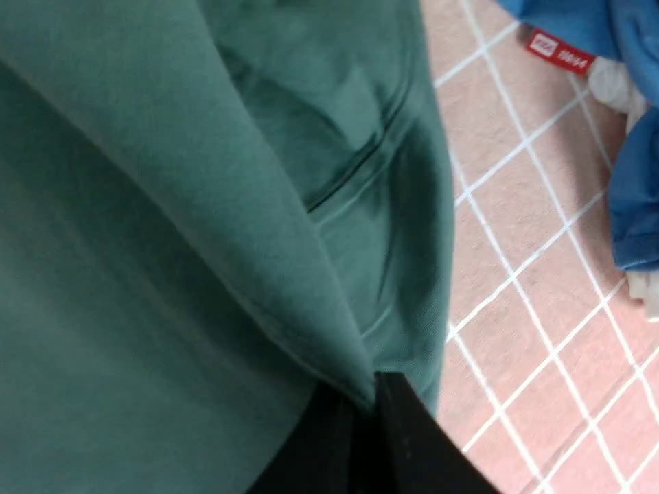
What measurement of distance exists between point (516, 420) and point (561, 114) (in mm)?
150

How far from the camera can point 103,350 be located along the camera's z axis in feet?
0.654

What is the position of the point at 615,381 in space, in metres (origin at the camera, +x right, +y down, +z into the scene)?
(0.153, 0.072, 0.331)

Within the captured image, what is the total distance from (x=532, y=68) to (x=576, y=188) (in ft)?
0.210

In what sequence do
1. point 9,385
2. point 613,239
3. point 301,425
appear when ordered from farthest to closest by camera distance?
point 613,239 > point 9,385 > point 301,425

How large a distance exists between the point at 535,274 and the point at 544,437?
8.4 cm

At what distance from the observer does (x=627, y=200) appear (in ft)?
0.976

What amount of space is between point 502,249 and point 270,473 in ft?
0.749

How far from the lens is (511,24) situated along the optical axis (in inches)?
11.21

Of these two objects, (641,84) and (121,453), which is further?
(641,84)

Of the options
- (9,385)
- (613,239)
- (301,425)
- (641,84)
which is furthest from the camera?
(613,239)

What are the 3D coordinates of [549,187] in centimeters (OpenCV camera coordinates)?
(10.6, -2.9, 30.0)

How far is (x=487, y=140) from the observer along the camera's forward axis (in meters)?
0.281

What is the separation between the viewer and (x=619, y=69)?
28.6 cm

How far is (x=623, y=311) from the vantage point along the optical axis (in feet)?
1.088

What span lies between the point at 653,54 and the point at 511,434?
0.180m

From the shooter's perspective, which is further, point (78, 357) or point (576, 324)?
point (576, 324)

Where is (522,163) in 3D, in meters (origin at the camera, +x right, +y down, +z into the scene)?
(0.090, -0.039, 0.291)

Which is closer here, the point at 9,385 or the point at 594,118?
the point at 9,385

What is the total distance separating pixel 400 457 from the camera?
0.084 metres

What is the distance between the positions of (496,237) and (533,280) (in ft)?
0.104

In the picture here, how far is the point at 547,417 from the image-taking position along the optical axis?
0.311 m

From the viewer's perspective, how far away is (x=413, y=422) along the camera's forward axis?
0.305 feet
